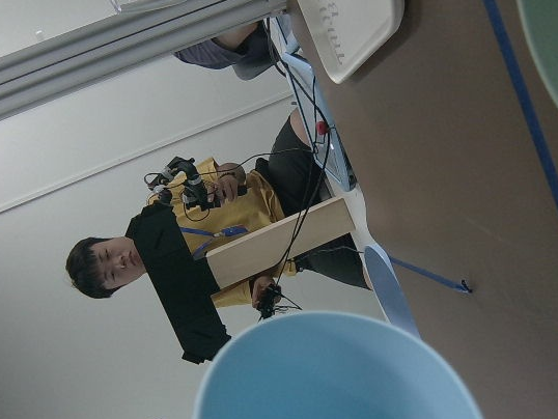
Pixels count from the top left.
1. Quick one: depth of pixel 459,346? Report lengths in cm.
54.4 centimeters
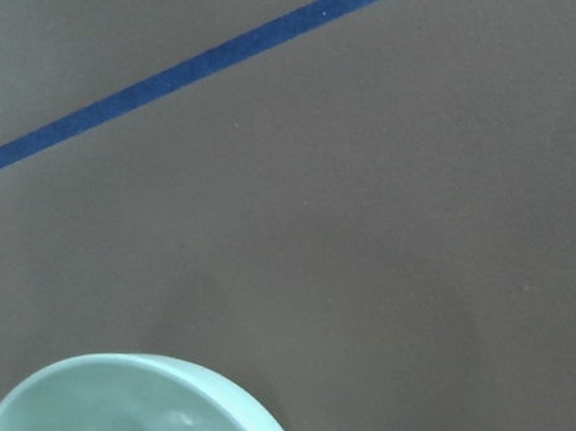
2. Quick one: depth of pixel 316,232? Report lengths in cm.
22.6 centimeters
